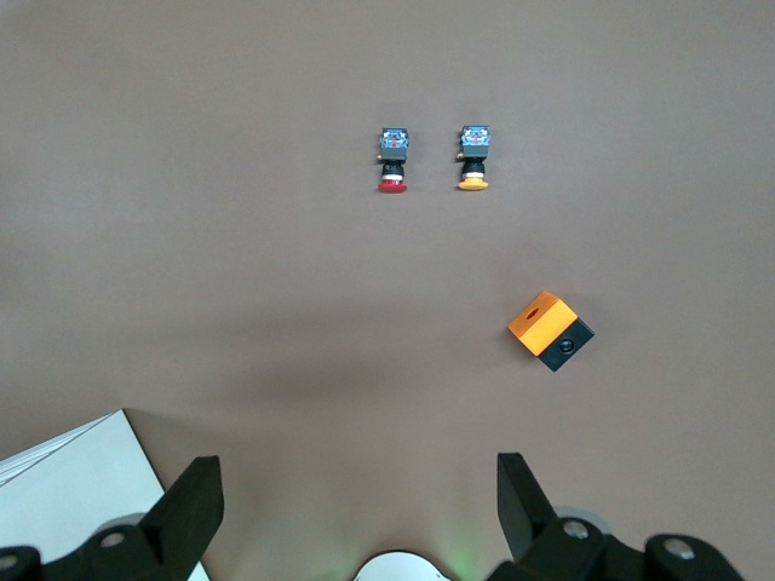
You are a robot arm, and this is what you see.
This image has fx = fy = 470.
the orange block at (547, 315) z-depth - 0.585 m
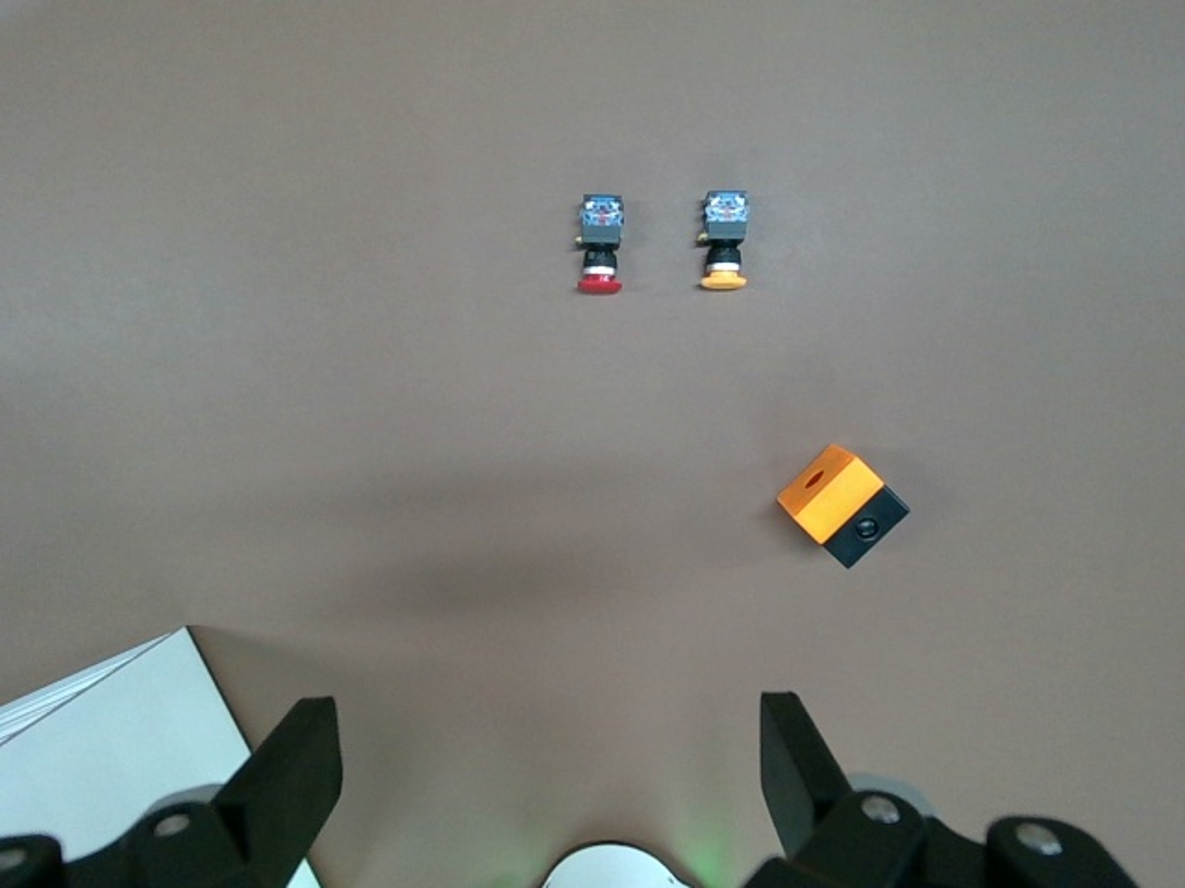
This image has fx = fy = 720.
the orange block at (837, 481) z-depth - 0.582 m
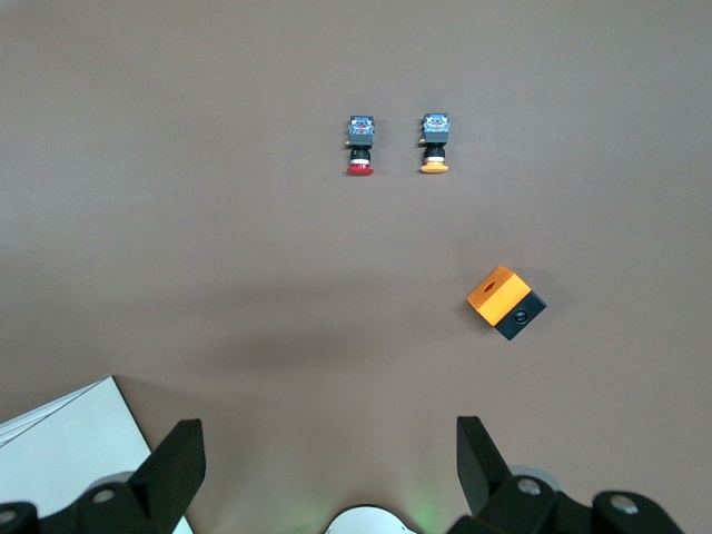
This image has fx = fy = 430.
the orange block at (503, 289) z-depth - 0.582 m
